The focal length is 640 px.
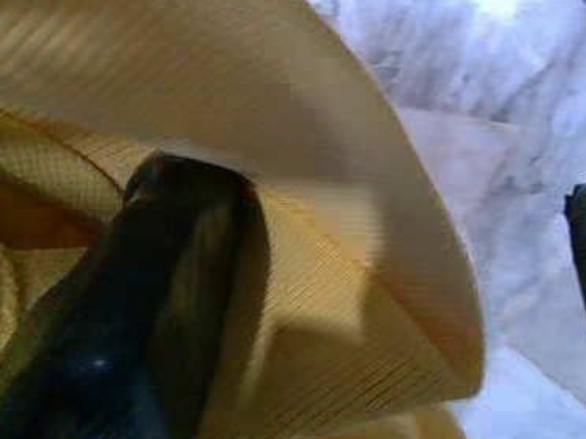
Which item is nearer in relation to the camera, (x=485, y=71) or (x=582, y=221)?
(x=582, y=221)

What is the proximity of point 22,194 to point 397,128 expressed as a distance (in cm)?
5.5

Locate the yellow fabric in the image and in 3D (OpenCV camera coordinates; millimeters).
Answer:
[98, 43], at (-18, -17, 62)

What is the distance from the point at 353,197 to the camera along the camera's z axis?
0.293 feet

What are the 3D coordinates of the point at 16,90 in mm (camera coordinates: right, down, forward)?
(-27, -13, 65)

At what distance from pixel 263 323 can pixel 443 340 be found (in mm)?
27

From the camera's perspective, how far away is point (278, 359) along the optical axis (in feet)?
0.311

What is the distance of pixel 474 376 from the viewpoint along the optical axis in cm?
10.8

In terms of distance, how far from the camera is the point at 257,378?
0.314 feet

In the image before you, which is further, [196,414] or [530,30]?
[530,30]

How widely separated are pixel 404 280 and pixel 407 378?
0.046 ft

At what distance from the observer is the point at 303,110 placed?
0.076m

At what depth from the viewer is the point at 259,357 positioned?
0.096 meters

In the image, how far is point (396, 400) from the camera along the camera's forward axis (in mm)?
88

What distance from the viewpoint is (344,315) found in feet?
0.304

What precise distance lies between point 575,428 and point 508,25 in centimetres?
71.3

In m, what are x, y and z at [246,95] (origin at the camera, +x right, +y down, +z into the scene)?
(-0.005, -0.014, 0.070)

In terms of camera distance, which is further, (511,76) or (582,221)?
(511,76)
